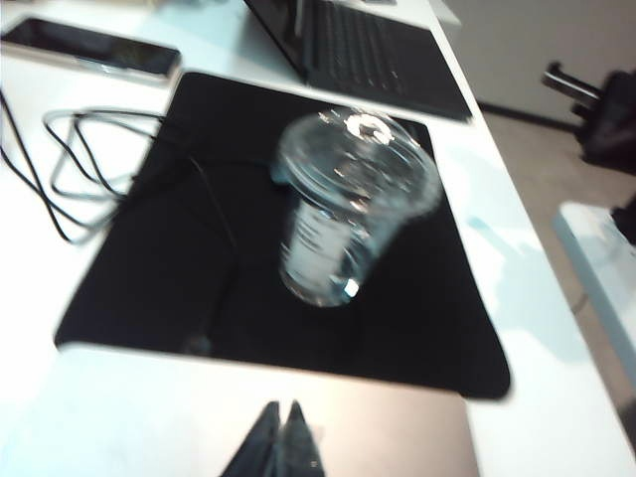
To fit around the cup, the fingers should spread 4.6 inches.
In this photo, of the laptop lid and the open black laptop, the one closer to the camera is the laptop lid.
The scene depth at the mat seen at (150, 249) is 12.0 inches.
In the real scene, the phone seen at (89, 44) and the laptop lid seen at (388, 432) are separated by 18.3 inches, point to point.
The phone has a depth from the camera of 18.2 inches.
